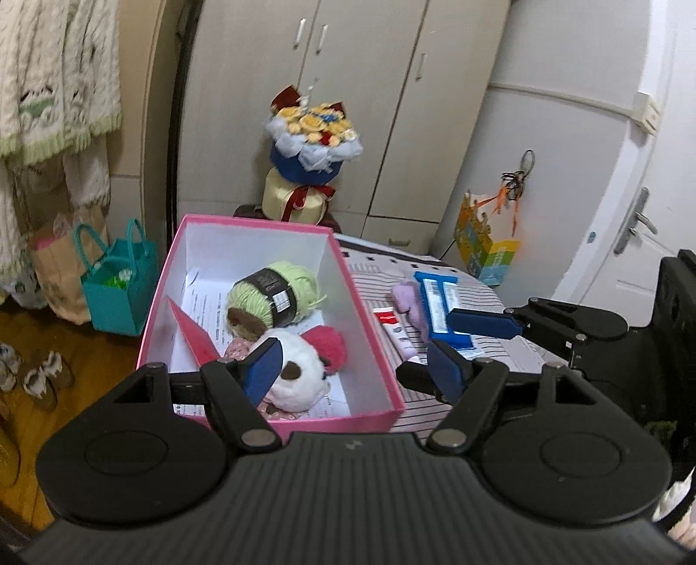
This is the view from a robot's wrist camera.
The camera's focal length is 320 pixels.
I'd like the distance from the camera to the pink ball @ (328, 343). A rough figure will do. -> About 356 mm.
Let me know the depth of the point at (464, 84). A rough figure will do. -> About 1028 mm.
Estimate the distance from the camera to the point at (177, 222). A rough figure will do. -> About 1031 mm.
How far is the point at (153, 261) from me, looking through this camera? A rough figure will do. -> About 995 mm.
